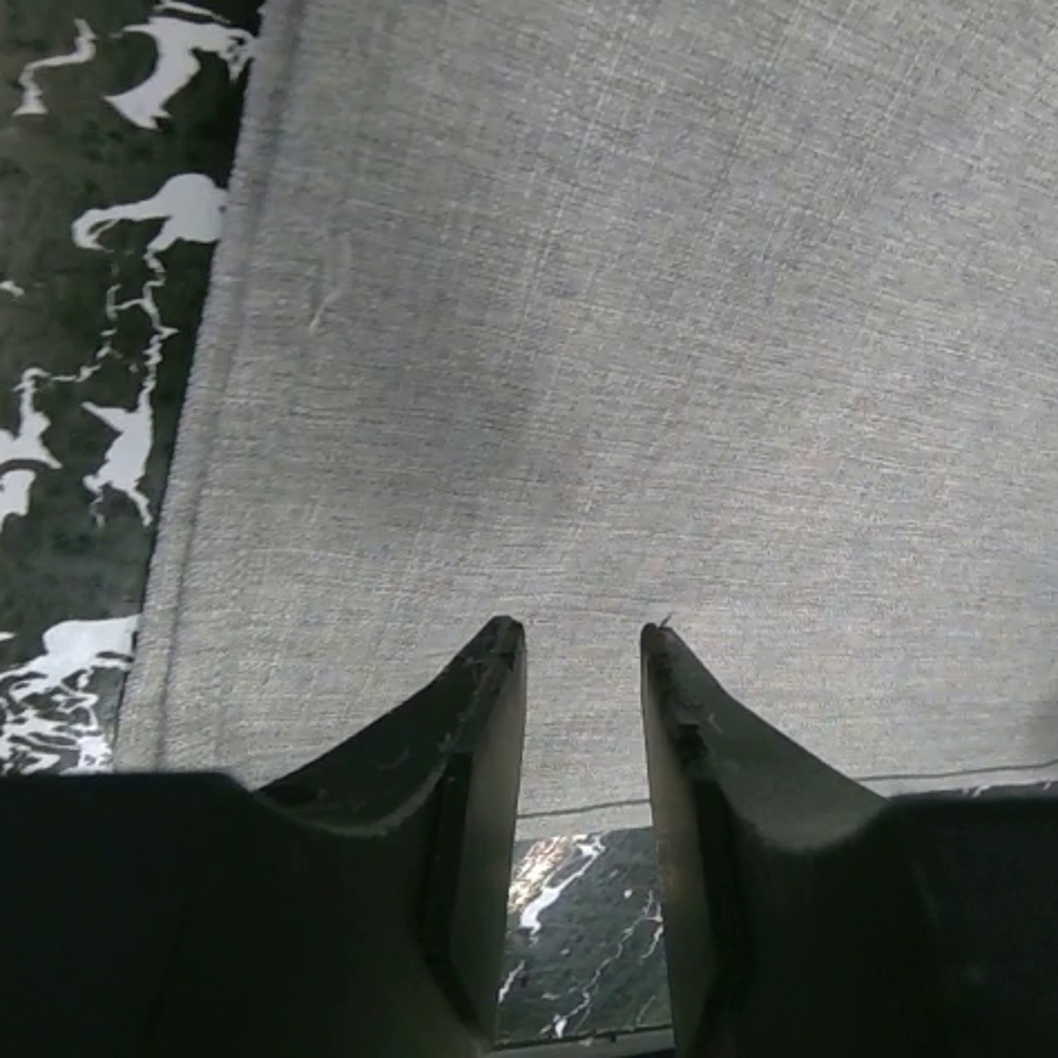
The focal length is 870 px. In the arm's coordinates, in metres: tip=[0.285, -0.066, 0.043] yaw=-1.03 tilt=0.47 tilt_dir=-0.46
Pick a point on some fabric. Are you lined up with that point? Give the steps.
Fabric: pixel (847, 331)
Where the gripper would land: (524, 537)
Gap right in the image: about 0.070 m
Gap up in the image: about 0.034 m
Image right, in the arm's axes = (cos(yaw), sin(yaw)) = (cos(-1.03), sin(-1.03)) = (0.515, -0.857)
Image up, in the arm's axes = (-sin(yaw), cos(yaw)) = (0.857, 0.515)
Move = gap right * image right + gap up * image up = 0.070 * (0.515, -0.857) + 0.034 * (0.857, 0.515) = (0.065, -0.042) m
New position = tip + move = (0.285, -0.066) + (0.065, -0.042) = (0.350, -0.108) m
Length of the move = sqrt(0.065^2 + (-0.042)^2) = 0.077 m
Lined up (within 0.02 m)? 0.077 >= 0.02, so no
